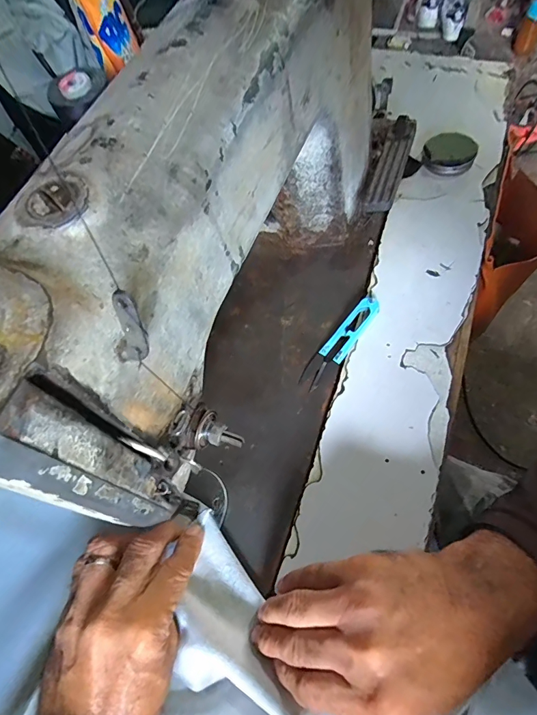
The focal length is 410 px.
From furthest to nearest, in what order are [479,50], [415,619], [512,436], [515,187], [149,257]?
[479,50], [512,436], [515,187], [415,619], [149,257]

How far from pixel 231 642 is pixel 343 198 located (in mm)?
368

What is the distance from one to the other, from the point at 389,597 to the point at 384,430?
0.472ft

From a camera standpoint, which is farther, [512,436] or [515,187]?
[512,436]

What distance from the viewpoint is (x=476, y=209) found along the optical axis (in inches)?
16.79

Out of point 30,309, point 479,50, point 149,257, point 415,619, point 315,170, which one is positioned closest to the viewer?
point 30,309

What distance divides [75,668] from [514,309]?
131.7 cm

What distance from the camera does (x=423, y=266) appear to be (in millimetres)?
401

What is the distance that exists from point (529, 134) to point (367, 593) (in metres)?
1.78

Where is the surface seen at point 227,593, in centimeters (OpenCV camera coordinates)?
(-2.9, 17.1, 27.5)

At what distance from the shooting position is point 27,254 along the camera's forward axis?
0.14 m

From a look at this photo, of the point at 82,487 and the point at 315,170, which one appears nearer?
the point at 82,487

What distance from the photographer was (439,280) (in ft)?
1.29

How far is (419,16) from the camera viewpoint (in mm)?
1946

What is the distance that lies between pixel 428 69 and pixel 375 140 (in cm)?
19.7

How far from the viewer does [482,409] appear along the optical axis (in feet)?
3.48

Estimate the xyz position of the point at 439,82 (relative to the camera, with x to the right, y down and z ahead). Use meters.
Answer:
(0.212, -0.333, 0.538)

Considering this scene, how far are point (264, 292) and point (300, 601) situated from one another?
0.28 meters

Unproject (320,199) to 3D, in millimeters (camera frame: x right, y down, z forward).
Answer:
(47, -137, 379)

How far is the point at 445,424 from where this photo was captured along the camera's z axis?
322 millimetres

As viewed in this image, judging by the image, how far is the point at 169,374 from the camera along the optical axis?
0.583ft

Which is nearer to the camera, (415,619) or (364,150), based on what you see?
(415,619)

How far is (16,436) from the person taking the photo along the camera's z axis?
0.355 feet
